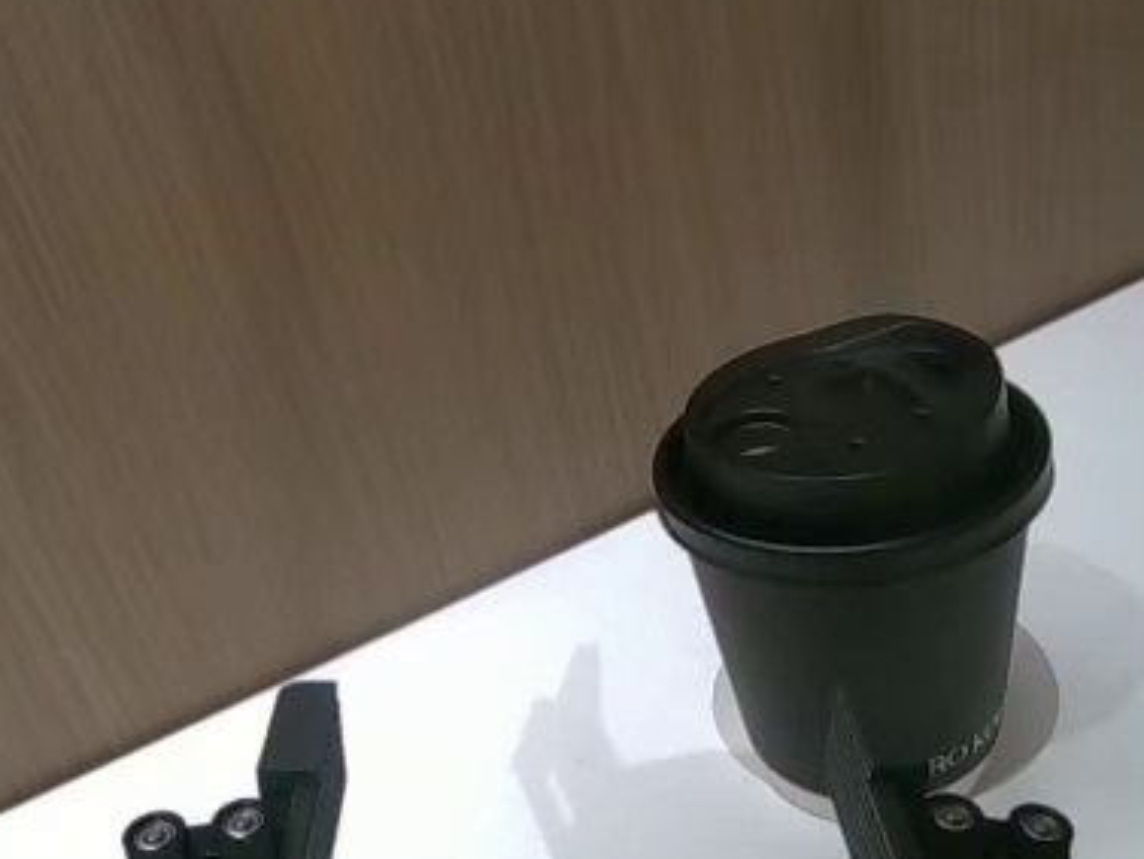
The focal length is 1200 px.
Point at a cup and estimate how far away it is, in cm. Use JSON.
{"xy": [854, 481], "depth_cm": 24.4}
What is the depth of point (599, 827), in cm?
32.4
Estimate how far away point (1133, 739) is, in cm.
30.8
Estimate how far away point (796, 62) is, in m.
0.411
